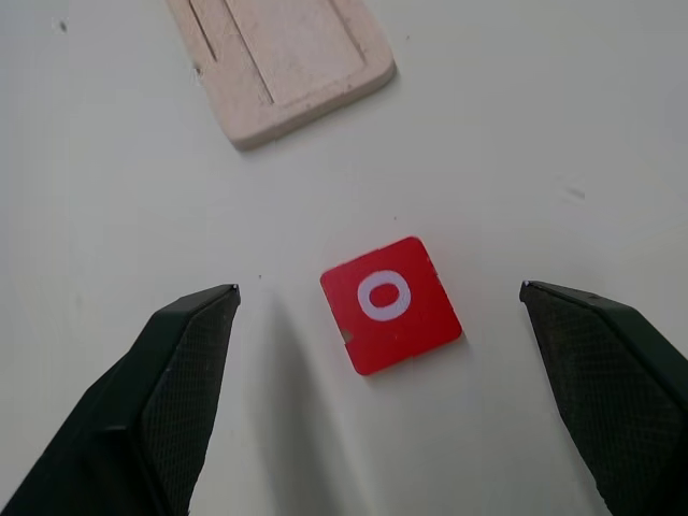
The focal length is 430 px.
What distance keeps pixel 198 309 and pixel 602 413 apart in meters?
0.073

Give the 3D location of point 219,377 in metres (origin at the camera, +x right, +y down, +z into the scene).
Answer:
(-0.025, 0.025, 0.090)

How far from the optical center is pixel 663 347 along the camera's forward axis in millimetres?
65

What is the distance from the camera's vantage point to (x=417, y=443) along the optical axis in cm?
10.8

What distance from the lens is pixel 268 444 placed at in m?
0.112

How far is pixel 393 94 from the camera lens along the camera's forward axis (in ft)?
0.461

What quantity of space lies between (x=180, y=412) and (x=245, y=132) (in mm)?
94

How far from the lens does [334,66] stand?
0.139 metres

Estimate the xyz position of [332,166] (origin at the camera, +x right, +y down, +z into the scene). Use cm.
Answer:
(-0.2, -2.9, 13.6)

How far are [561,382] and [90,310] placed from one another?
0.130 metres

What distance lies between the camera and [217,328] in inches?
3.44

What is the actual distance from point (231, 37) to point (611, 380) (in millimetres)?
146

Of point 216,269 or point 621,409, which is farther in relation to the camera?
point 216,269

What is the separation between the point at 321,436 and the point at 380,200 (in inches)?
2.74

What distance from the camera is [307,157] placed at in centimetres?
13.8

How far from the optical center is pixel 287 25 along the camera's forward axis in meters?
0.143

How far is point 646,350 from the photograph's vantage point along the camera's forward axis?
6.5cm

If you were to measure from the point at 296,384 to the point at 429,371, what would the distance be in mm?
36

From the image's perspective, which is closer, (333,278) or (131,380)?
(131,380)

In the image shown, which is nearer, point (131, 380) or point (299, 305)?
point (131, 380)

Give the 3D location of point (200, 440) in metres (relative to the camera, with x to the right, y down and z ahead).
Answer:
(-0.025, 0.033, 0.076)
